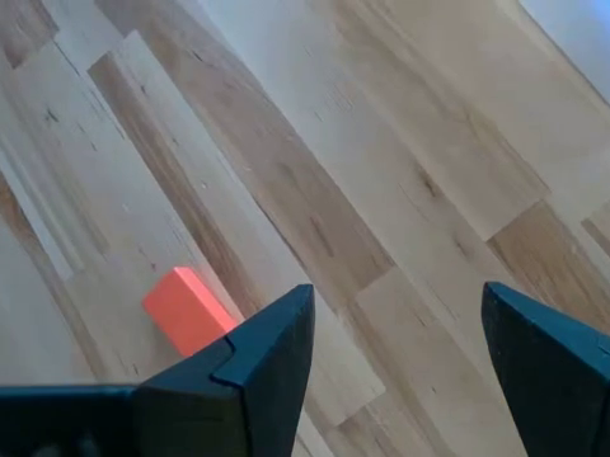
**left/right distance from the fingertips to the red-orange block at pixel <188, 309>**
Close to 10.7 centimeters to the left.

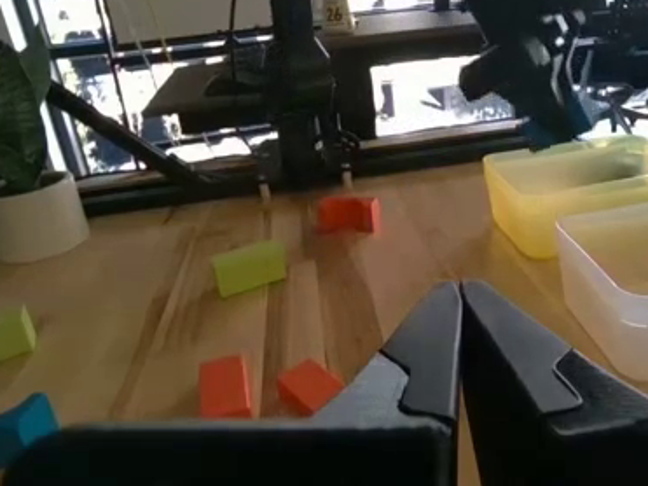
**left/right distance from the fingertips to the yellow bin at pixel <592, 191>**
Close to 15.2 centimeters to the right.

